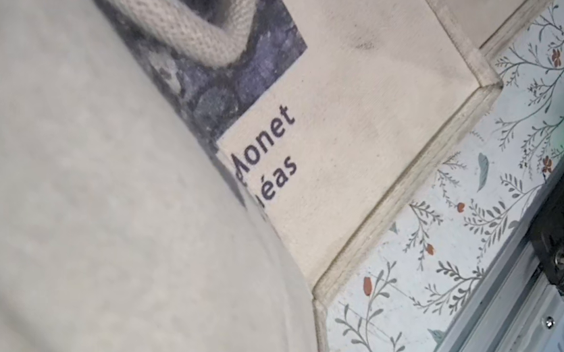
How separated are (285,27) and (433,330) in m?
0.21

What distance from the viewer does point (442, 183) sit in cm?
32.1

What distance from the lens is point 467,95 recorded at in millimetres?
308

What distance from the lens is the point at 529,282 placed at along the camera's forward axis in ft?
1.21

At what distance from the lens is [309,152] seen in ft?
0.72

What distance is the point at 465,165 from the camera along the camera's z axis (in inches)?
13.32

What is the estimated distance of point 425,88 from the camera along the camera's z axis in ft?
0.92

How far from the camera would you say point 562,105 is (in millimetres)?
425

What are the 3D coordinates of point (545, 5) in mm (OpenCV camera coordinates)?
(203, -120, 383)

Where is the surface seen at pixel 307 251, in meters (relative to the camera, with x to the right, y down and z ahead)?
(0.012, 0.037, 0.225)

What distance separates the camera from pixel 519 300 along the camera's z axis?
358 mm

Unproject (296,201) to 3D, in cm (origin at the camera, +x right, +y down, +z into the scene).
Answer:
(0.7, 1.3, 21.7)

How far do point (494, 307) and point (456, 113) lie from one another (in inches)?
5.62

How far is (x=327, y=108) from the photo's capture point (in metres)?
0.23
